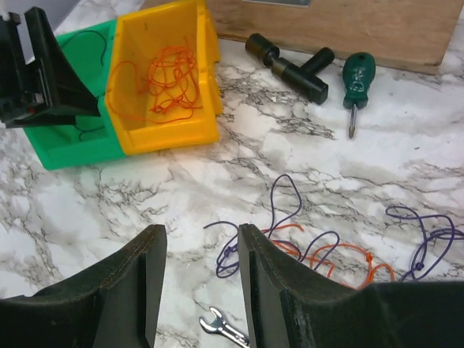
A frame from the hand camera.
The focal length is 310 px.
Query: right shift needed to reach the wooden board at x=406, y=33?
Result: yep
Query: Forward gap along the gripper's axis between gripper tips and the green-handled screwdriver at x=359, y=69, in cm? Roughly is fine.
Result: 23 cm
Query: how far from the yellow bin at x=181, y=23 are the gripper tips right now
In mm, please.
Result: 347 mm
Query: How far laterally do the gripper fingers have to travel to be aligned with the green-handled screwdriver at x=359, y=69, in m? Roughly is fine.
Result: 0.17 m right
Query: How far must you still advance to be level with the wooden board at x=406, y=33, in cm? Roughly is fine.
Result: 28 cm
